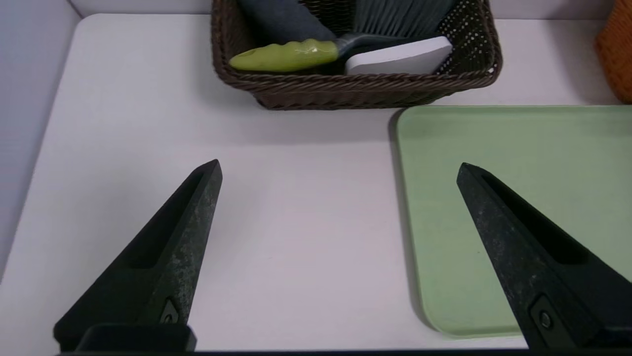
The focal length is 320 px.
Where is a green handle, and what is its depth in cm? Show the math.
Location: (284, 56)
Edge pixels: (281, 44), (285, 72)
Size in the image = √((285 - 281)² + (72 - 44)²) = 28 px
True size ≈ 2.7 cm
Depth = focal length · true size / size in the image = 320 · 2.7 / 28 = 30.9 cm
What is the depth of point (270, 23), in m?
0.365
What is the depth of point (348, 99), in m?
0.379
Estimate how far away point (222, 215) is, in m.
0.356
